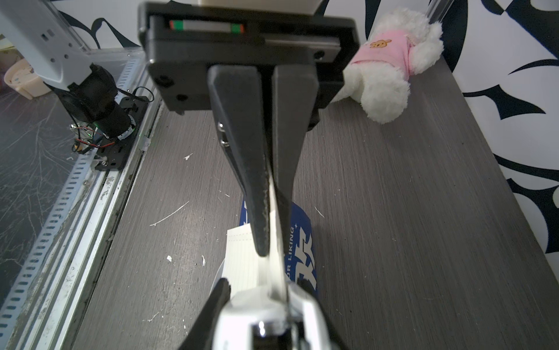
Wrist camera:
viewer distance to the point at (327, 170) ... 38.2 cm
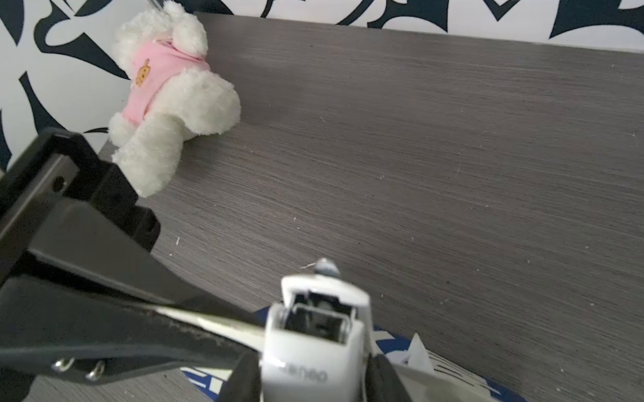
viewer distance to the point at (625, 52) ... 37.1 cm
